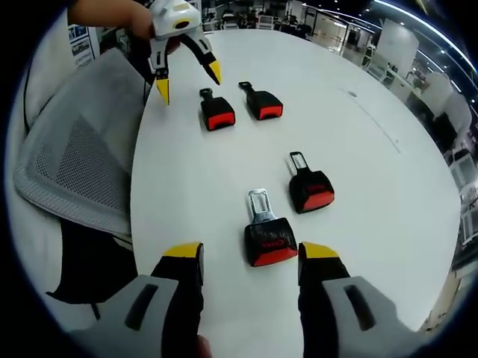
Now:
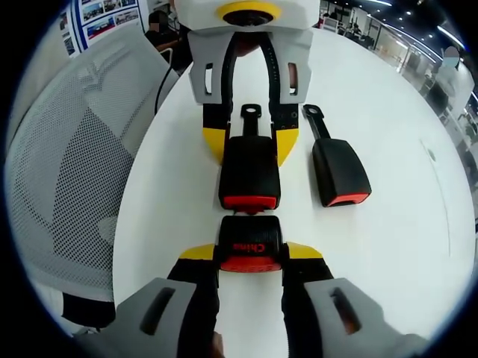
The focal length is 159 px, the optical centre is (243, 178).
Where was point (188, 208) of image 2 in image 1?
[184, 137]
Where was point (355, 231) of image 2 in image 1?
[284, 128]
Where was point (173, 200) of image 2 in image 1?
[174, 136]
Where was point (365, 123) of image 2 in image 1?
[284, 84]
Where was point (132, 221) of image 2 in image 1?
[148, 156]
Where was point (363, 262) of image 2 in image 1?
[297, 142]
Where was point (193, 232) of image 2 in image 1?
[190, 145]
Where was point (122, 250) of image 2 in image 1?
[141, 175]
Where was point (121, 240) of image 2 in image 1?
[140, 170]
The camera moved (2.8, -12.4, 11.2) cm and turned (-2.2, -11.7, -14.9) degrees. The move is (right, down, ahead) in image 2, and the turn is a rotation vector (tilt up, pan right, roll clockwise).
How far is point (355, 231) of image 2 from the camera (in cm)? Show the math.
In image 1: (284, 128)
Lens distortion: too large to triangulate
Depth ≈ 12.7 cm
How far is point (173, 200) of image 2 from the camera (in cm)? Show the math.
In image 1: (174, 136)
Lens distortion: too large to triangulate
Depth ≈ 14.9 cm
